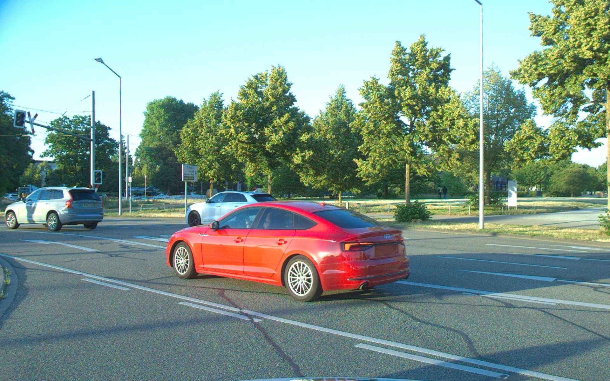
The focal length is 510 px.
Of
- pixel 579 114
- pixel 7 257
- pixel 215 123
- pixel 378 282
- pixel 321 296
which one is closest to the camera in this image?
pixel 378 282

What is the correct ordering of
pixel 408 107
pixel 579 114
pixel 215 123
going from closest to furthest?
pixel 579 114 < pixel 408 107 < pixel 215 123

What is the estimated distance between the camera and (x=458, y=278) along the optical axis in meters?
9.63

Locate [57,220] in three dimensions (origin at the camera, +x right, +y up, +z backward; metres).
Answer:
(-10.30, -1.29, -20.90)

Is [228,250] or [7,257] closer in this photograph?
[228,250]

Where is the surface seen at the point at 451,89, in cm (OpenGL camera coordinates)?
(699, 462, -2526)

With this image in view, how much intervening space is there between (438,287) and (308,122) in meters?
25.9

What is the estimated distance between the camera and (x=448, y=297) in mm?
7782

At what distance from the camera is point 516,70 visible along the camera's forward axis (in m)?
21.5

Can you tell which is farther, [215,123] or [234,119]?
[215,123]

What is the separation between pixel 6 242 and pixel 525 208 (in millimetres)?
29183

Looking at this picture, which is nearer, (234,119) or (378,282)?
(378,282)

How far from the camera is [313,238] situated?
7250 mm

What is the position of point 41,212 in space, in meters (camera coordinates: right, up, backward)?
(-11.17, -0.99, -21.37)

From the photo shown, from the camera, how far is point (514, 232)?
20231 mm

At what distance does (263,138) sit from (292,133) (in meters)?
2.12

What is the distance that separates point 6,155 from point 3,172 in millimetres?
3427

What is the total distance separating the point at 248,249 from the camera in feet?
26.4

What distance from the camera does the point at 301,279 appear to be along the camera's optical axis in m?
7.42

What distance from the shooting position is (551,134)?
2105cm

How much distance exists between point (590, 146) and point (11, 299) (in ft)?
69.4

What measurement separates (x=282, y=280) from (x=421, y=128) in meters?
19.3

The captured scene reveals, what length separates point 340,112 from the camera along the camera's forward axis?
128 ft
